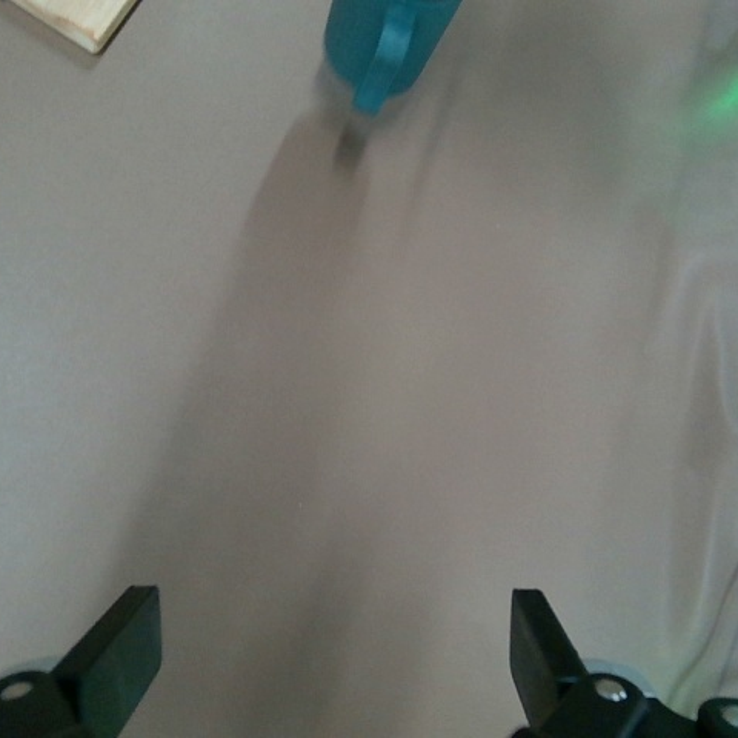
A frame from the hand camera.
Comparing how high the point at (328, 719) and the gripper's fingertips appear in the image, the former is lower.
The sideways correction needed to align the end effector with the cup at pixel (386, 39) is 1.7 cm right.
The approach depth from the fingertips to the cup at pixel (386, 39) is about 24.3 cm.
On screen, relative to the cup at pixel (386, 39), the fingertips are lower.
